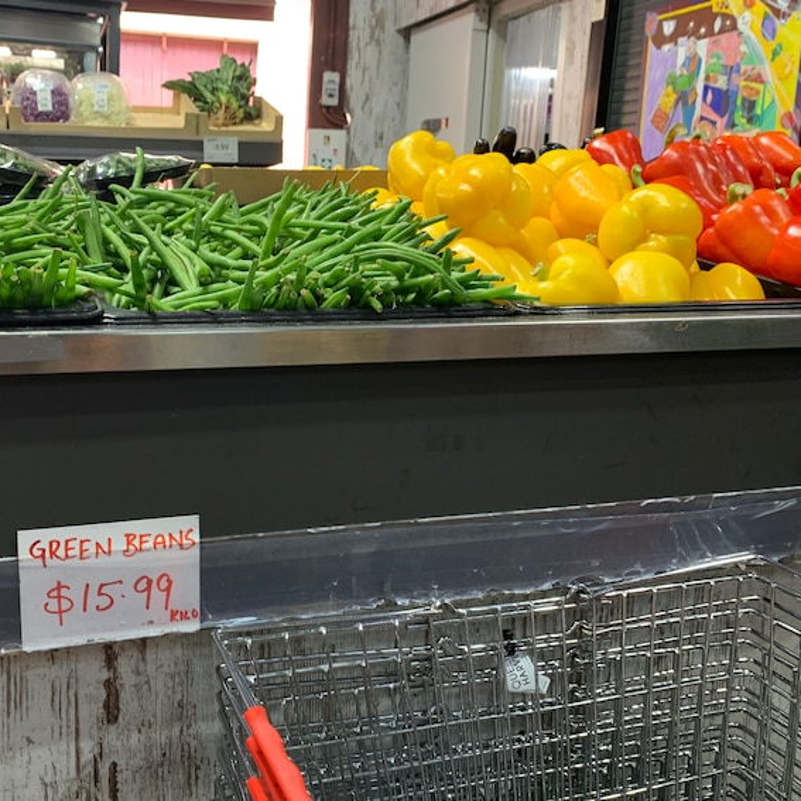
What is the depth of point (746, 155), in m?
2.008
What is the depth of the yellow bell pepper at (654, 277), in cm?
139.3
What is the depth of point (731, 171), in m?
1.973
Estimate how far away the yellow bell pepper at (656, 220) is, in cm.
154.6
